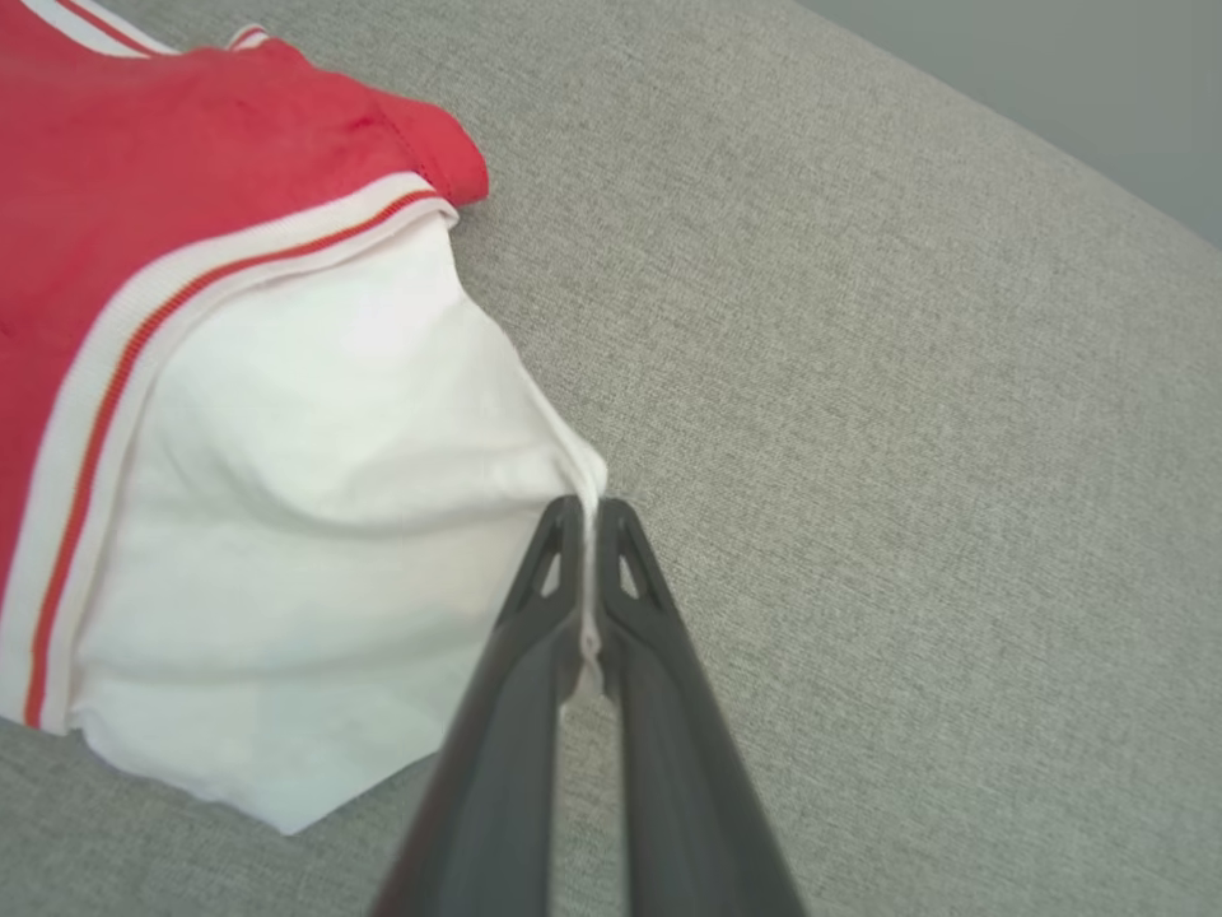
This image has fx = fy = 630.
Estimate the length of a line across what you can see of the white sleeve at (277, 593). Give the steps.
Real size ≈ 12.7 cm
Opposite edges: (158, 780), (468, 296)
Size in pixels = √((468 − 158)² + (780 − 296)²) = 575 px
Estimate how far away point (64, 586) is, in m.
0.123
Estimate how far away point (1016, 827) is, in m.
0.170
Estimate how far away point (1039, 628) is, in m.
0.186
